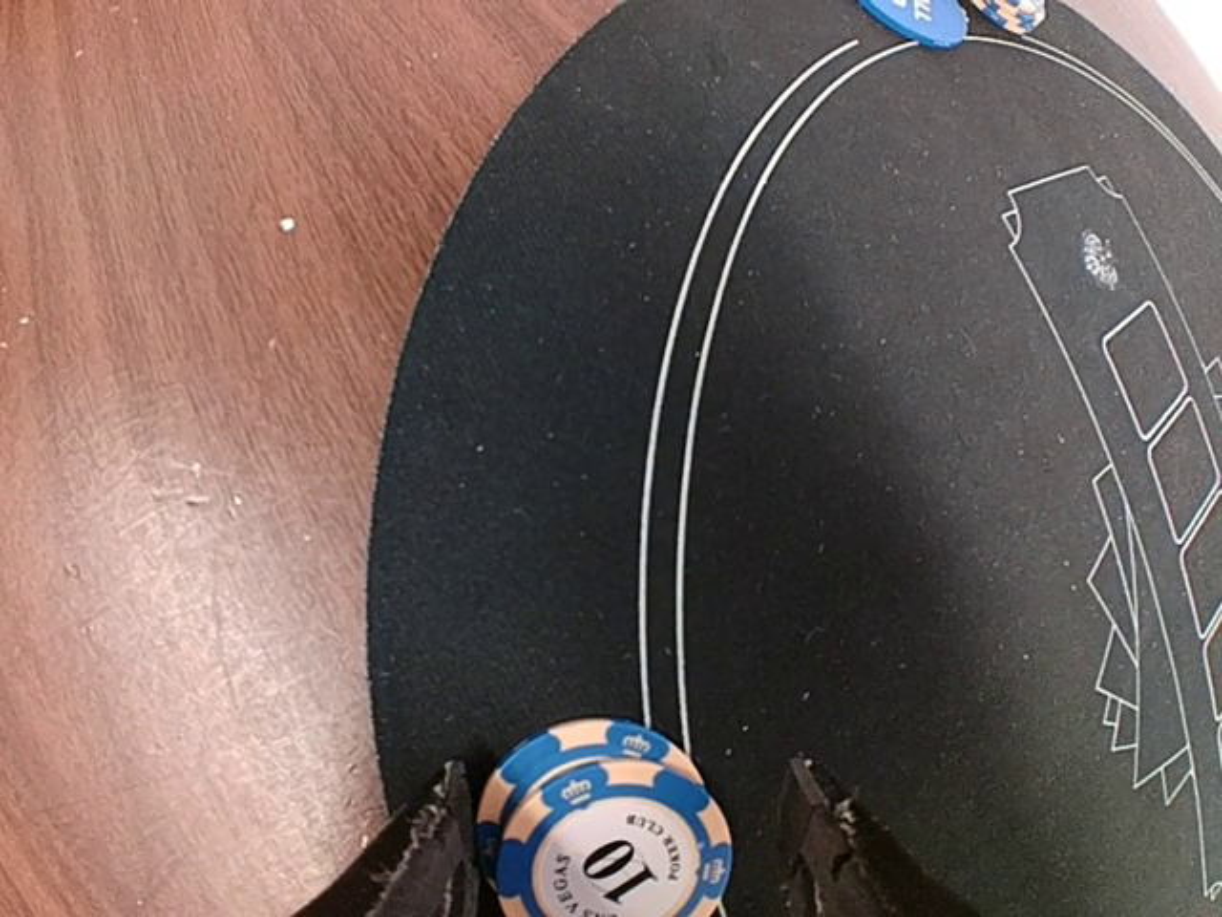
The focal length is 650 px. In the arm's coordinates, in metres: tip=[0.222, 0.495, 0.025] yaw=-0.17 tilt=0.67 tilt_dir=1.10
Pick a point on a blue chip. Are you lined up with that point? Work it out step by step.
Blue chip: at (617, 839)
Spot straight below the gripper: (630, 800)
Error right in the picture ≈ -0.003 m
Error up in the picture ≈ -0.004 m
Picture right, in the arm's axes = (cos(yaw), sin(yaw)) = (cos(-0.17), sin(-0.17)) = (0.986, -0.169)
Picture up, in the arm's axes = (-sin(yaw), cos(yaw)) = (0.169, 0.986)
Move = error right * picture right + error up * picture up = -0.003 * (0.986, -0.169) + (-0.004) * (0.169, 0.986) = (-0.004, -0.003) m
Target = tip + move = (0.222, 0.495) + (-0.004, -0.003) = (0.218, 0.492) m
Length of the move = sqrt((-0.004)^2 + (-0.003)^2) = 0.005 m
Lined up (within 0.02 m)? 0.005 < 0.02, so yes
